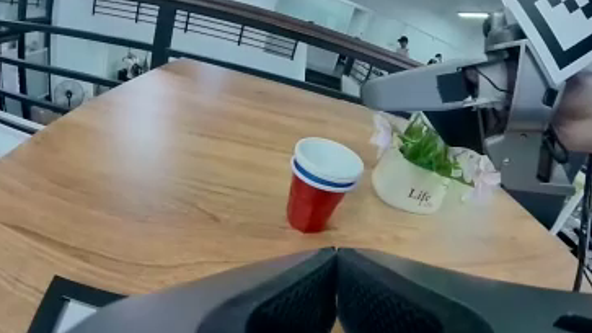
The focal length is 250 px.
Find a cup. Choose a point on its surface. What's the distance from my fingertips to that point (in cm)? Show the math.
Where the fingertips would meet: at (350, 247), depth ≈ 11.0 cm
Cup: at (336, 162), depth ≈ 28.8 cm
Ahead = object depth - fingertip depth = 28.8 - 11.0 = 17.8 cm
Right of the fingertips ≈ -0.4 cm
Down from the fingertips ≈ -2.0 cm
Straight-line distance = √(ahead² + right² + down²) = √(17.8² + (-0.4)² + (-2.0)²) = 17.9 cm
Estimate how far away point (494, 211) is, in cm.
49.8
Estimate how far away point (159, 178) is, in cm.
25.9
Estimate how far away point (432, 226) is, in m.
0.371
